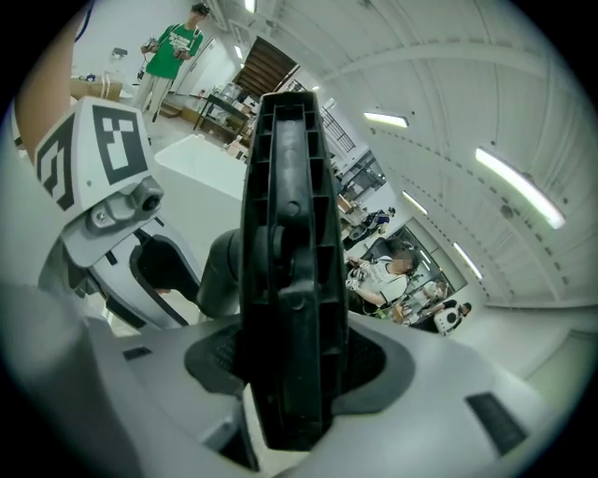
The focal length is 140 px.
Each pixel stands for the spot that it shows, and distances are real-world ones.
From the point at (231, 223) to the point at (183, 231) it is 355 millimeters.
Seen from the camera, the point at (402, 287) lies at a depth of 1054 millimeters.
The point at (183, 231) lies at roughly 822 millimeters from the camera.
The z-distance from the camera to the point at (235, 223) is 933 millimeters.
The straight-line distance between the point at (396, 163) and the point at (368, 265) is 4224 millimeters.
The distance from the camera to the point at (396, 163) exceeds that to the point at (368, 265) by 2316 millimeters.
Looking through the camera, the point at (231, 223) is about 920 millimeters away.
